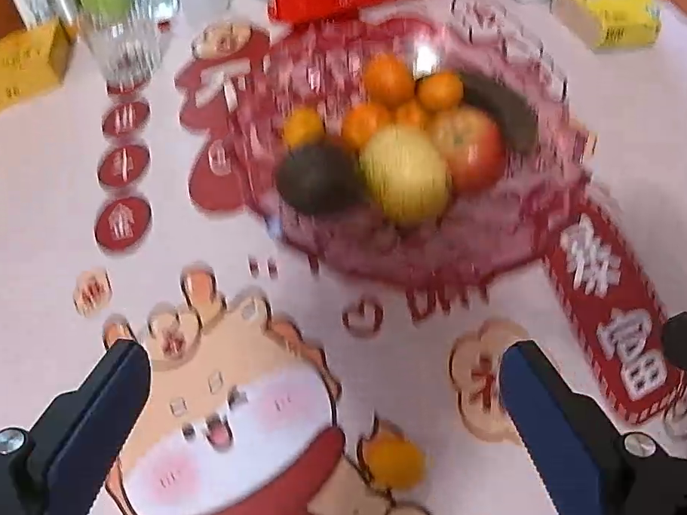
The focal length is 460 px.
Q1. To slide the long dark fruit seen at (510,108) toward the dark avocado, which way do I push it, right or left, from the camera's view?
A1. left

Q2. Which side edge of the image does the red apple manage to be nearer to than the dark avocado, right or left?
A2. right

